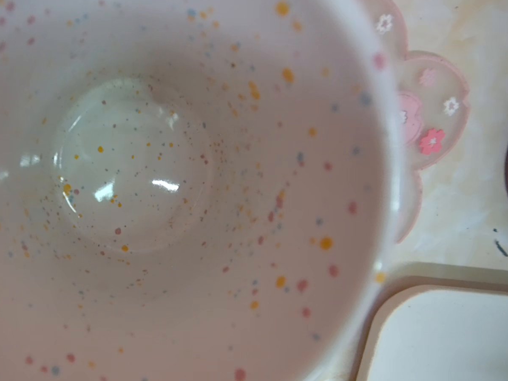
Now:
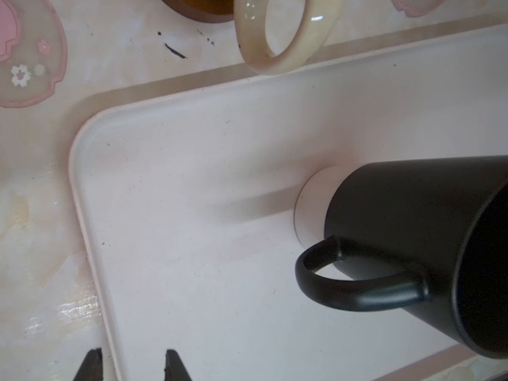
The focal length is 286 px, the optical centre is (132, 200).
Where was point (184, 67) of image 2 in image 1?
[502, 263]
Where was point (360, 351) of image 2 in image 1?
out of view
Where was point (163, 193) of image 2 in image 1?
[433, 359]
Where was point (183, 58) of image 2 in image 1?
[506, 255]
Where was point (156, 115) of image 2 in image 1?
[460, 296]
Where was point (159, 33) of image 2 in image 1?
[495, 230]
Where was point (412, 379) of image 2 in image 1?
out of view
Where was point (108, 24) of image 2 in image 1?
[455, 211]
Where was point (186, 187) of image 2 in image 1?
[455, 362]
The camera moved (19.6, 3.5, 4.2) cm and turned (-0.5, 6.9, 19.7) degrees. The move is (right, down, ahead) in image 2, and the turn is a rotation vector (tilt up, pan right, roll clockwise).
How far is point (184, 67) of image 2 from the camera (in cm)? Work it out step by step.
Match in image 1: (502, 263)
Lens distortion: small, but non-square pixels can throw off triangulation
Depth by eye ≈ 18.5 cm
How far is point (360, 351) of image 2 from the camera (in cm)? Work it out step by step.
Match in image 1: out of view, so can't triangulate
Depth by eye ≈ 25.1 cm
